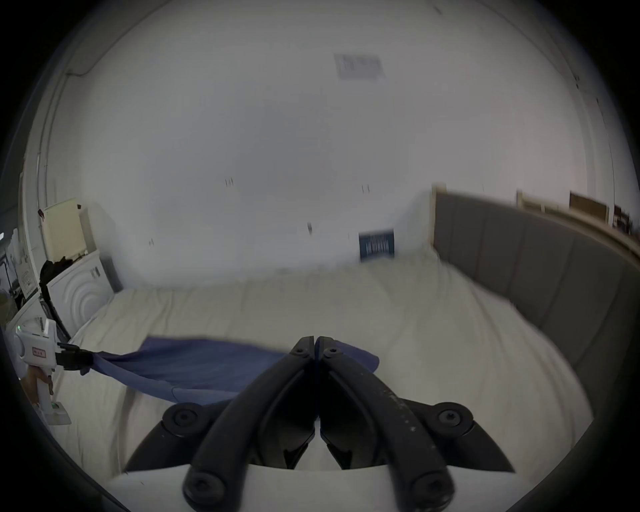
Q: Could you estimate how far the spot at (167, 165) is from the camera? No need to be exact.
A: Around 70cm.
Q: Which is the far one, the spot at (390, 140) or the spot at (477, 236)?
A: The spot at (390, 140).
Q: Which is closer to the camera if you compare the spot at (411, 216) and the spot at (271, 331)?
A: The spot at (271, 331).
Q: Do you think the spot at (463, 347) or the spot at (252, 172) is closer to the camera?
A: The spot at (463, 347).
